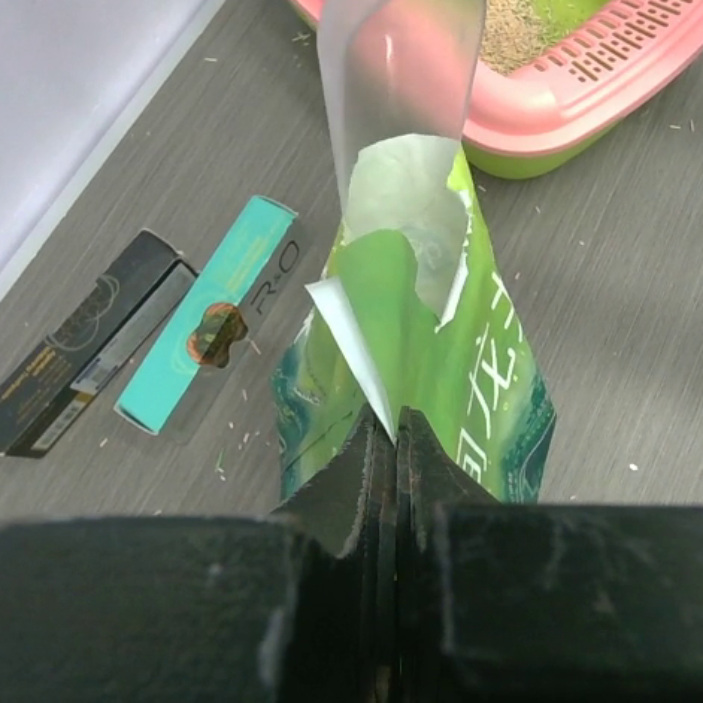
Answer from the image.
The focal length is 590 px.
Going by the picture, should the litter box located at 541,114 be shifted left or right to make it more off-centre? Right.
Is the litter box located at 541,114 less or more of a hazard to an arm working on the right side of the view than to one on the left? More.
